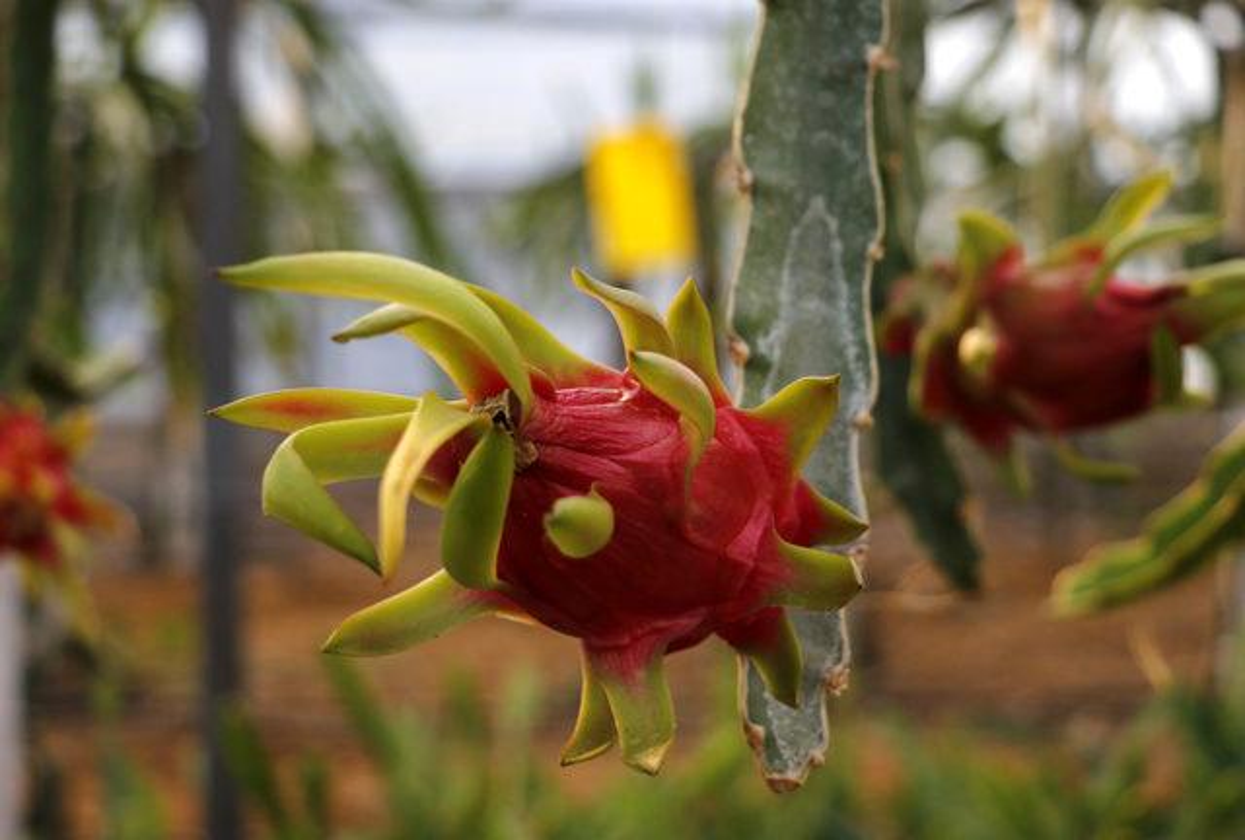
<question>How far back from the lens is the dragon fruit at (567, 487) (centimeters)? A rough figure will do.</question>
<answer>63</answer>
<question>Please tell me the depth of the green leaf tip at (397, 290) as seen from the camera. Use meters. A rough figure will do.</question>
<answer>0.60</answer>
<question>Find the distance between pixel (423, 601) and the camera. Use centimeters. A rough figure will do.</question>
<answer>66</answer>
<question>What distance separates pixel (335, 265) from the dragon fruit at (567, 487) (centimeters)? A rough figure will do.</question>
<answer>9</answer>
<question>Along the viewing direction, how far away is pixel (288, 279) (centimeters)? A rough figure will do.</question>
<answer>60</answer>
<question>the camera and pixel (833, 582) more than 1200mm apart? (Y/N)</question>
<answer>N.</answer>
